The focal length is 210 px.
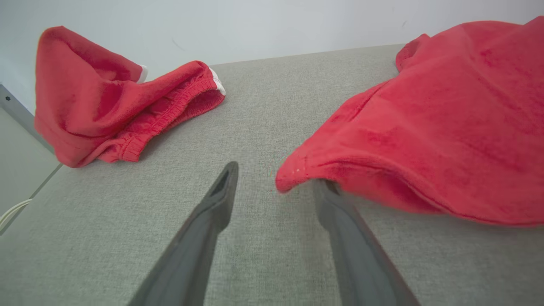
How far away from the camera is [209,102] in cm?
26.6

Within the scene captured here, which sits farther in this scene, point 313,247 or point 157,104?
point 157,104

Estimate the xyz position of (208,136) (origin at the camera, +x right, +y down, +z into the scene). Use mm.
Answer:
(-69, -29, 231)

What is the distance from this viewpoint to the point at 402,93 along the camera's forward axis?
0.171 meters

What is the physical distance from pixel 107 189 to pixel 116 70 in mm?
147

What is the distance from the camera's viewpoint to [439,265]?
0.124 m

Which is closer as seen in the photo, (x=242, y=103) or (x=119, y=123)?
(x=119, y=123)

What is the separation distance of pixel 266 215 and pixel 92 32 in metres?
0.736

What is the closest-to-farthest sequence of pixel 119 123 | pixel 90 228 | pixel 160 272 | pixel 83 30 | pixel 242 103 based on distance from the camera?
pixel 160 272 < pixel 90 228 < pixel 119 123 < pixel 242 103 < pixel 83 30

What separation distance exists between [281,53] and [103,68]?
1.421ft

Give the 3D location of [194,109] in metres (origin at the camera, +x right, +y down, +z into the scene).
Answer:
(-0.096, -0.067, 0.259)

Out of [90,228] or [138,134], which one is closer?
[90,228]

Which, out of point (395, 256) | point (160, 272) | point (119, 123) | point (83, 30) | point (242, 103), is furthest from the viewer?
point (83, 30)

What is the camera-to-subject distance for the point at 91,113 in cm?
19.8

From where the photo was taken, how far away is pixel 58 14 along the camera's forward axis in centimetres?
50.9

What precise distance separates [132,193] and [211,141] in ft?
0.298

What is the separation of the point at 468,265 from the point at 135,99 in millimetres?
307

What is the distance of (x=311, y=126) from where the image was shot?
213 mm

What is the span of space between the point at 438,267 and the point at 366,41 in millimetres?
570

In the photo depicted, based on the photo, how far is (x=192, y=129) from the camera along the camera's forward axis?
0.245 meters

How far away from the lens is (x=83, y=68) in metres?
0.200

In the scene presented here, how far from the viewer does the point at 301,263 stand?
0.448ft

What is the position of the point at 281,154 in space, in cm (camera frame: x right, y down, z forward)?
(1.0, -0.8, 19.7)
